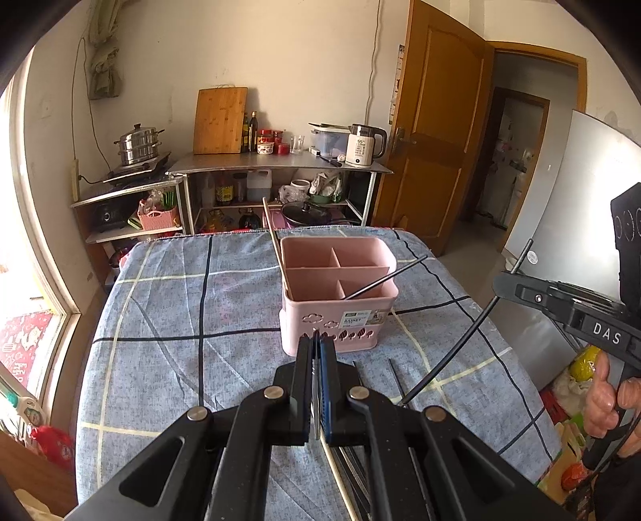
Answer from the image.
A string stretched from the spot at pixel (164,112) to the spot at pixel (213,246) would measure 131.8 cm.
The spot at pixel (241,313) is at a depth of 38.9 cm.
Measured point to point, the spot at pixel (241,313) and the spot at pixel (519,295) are 37.5 cm apart.
